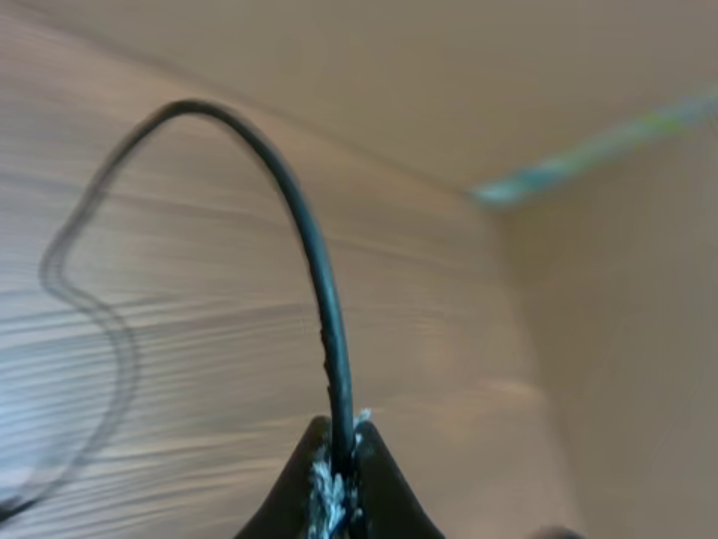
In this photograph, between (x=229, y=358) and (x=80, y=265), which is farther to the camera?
(x=229, y=358)

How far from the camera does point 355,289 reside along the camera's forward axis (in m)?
0.63

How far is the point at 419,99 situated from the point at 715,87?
0.53 meters

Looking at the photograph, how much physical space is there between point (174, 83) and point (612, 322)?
81.6cm

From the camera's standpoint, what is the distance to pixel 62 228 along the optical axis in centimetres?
37.5

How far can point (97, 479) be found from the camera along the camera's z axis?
0.34 meters

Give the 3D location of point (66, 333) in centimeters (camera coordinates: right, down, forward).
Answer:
(-21.6, 4.7, 35.2)

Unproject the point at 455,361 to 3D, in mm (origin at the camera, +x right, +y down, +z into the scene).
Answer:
(148, 142, 752)

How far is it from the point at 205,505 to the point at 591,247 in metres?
0.82

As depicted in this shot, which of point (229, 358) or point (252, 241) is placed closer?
point (229, 358)

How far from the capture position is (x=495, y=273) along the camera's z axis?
0.99 meters

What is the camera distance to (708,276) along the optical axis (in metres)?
0.81

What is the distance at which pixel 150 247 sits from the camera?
0.43m

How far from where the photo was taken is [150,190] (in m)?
0.45

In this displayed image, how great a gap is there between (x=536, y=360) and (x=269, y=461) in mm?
686

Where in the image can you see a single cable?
[317,285]

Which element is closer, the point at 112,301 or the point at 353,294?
the point at 112,301

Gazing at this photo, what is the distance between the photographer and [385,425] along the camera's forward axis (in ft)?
1.91
